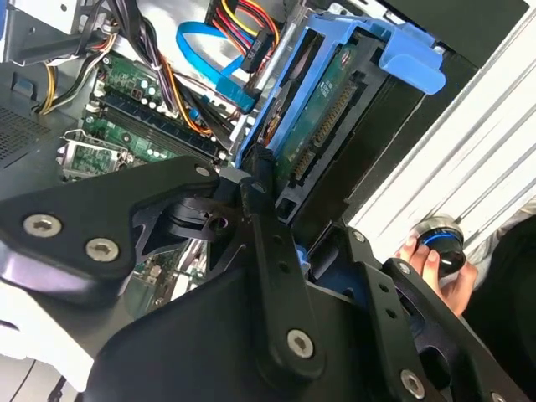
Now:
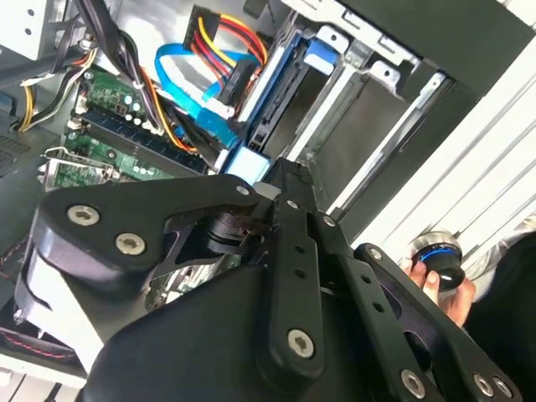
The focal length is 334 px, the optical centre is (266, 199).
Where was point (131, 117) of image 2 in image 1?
[146, 101]
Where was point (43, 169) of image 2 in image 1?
[62, 151]
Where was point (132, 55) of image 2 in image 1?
[151, 39]
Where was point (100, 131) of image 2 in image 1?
[117, 114]
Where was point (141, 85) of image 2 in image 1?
[158, 67]
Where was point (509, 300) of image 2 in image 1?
[510, 288]
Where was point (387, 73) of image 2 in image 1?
hidden
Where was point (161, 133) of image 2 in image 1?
[175, 116]
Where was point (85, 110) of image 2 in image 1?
[103, 93]
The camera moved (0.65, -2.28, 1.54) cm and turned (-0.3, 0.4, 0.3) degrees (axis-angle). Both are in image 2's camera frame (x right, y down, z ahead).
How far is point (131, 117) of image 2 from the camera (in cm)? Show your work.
Match in image 1: (146, 101)
Lens distortion: small
With the camera's turn undone = (146, 101) rotated by (0.3, -0.4, -0.3) degrees = (143, 99)
Disparity in y = 99 − 117 = -18 px
Pixels from centre = 99 − 199 = -100 px
Depth = (focal length × move down − pixels from centre × move ahead) / disparity = (334 × (-2.28) − (-100) × 1.54) / (-18) = (-761.52 − (-154)) / (-18) = -607.52 / (-18) = 33.8 cm
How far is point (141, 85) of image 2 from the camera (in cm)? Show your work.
Match in image 1: (158, 67)
Lens distortion: small
With the camera's turn undone = (158, 67) rotated by (0.3, -0.4, -0.3) degrees = (154, 65)
Disparity in y = 65 − 85 = -20 px
Pixels from centre = 65 − 199 = -134 px
Depth = (focal length × move down − pixels from centre × move ahead) / disparity = (334 × (-2.28) − (-134) × 1.54) / (-20) = (-761.52 − (-206.36)) / (-20) = -555.16 / (-20) = 27.8 cm
